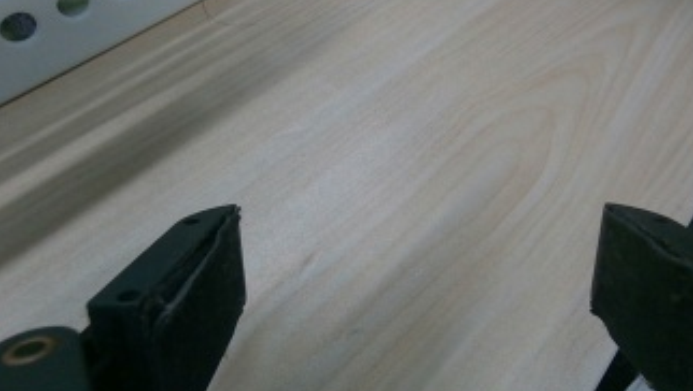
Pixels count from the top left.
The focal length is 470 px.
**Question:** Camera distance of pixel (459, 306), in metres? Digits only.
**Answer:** 0.129

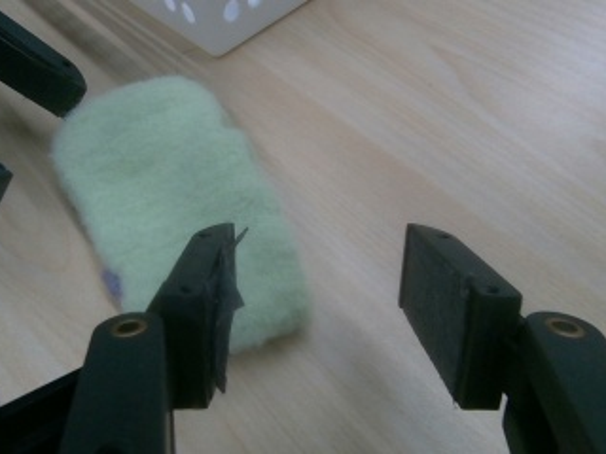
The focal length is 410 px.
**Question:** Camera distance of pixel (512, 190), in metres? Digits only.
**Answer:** 0.168

